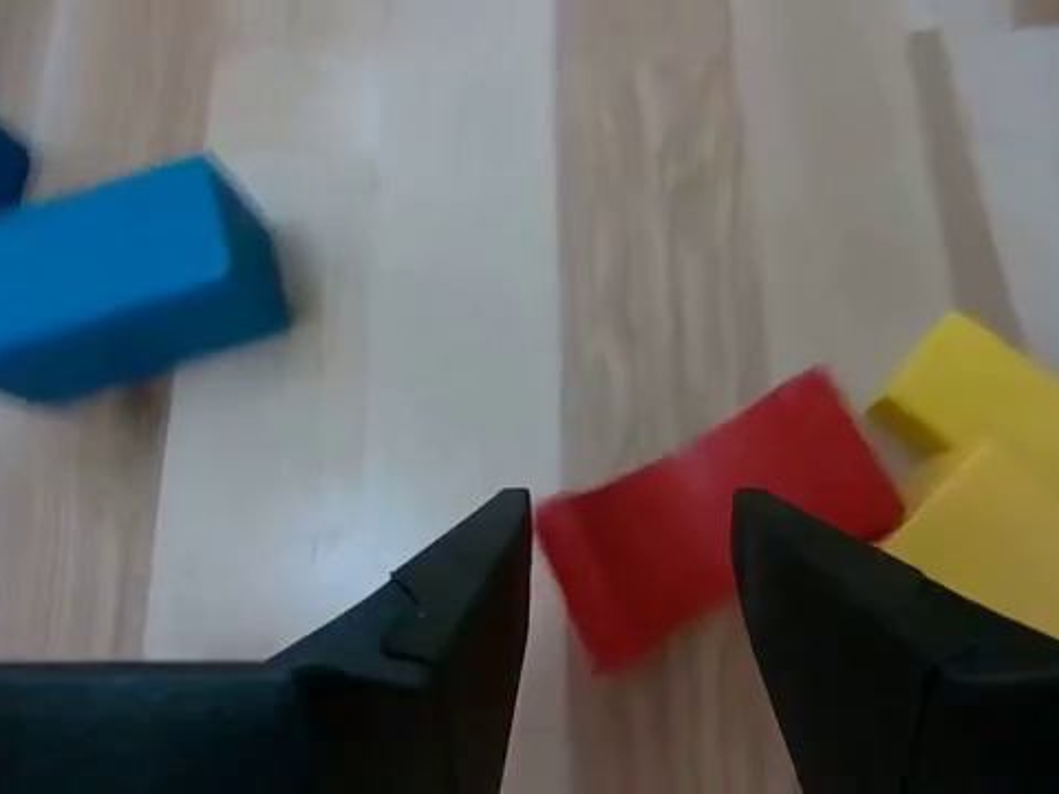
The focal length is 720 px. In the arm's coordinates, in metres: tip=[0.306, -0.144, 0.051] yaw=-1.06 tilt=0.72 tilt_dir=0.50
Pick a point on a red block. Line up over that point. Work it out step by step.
Red block: pixel (700, 541)
Spot straight below the gripper: (620, 547)
Offset right in the image ≈ 0.015 m
Offset up in the image ≈ 0.003 m
Image right, in the arm's axes = (cos(yaw), sin(yaw)) = (cos(-1.06), sin(-1.06)) = (0.489, -0.872)
Image up, in the arm's axes = (-sin(yaw), cos(yaw)) = (0.872, 0.489)
Move = offset right × image right + offset up × image up = 0.015 × (0.489, -0.872) + 0.003 × (0.872, 0.489) = (0.010, -0.012) m
Goal = tip + move = (0.306, -0.144) + (0.010, -0.012) = (0.316, -0.156) m
Distance to move = √(0.010² + (-0.012)²) = 0.016 m
Already lined up (within 0.02 m)? 0.016 < 0.02, so yes
